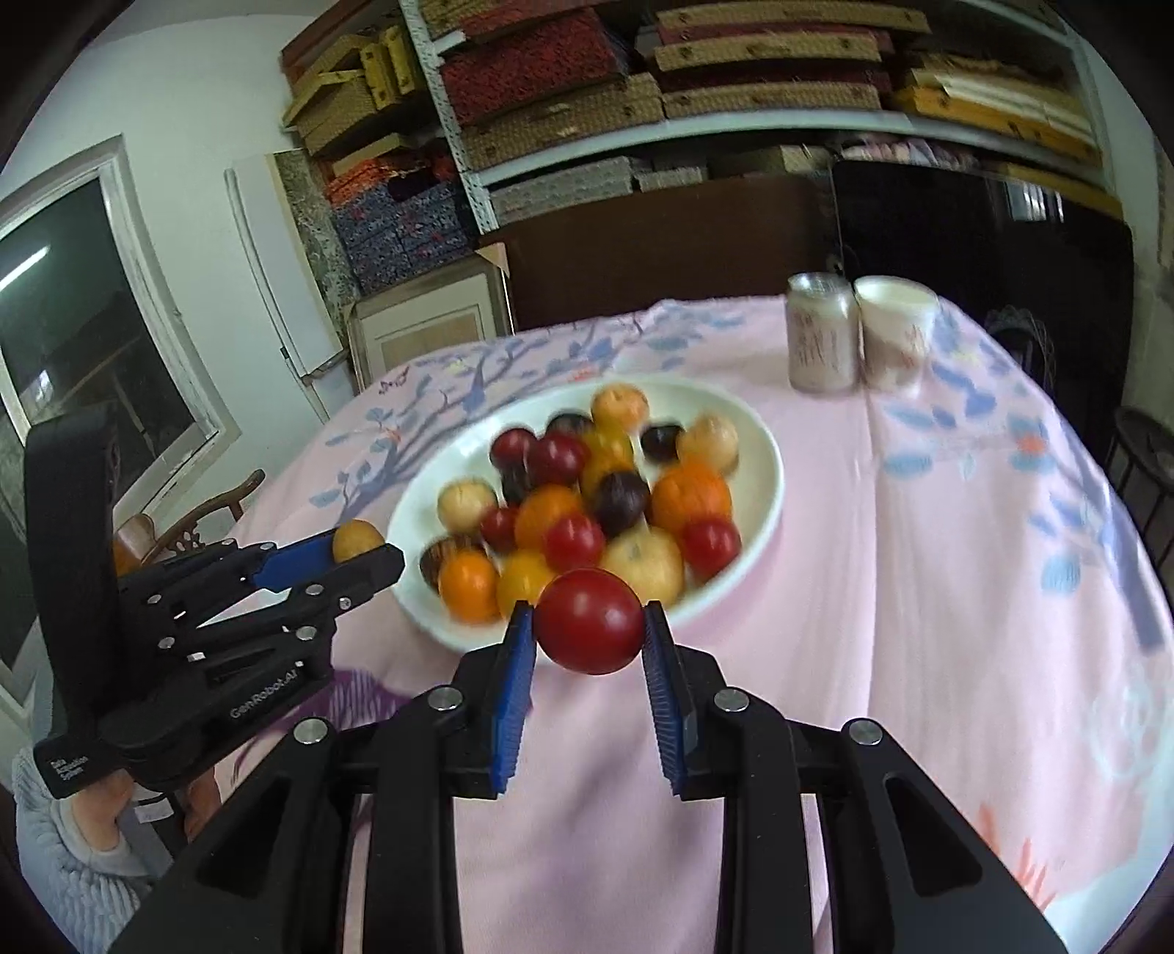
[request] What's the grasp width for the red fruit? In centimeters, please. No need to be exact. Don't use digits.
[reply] Three centimetres
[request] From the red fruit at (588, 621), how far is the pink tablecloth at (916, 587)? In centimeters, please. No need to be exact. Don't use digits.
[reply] Eighteen centimetres
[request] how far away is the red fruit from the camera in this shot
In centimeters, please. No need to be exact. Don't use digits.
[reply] Eleven centimetres
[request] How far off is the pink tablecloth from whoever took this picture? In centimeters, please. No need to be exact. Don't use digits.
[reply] Eighteen centimetres
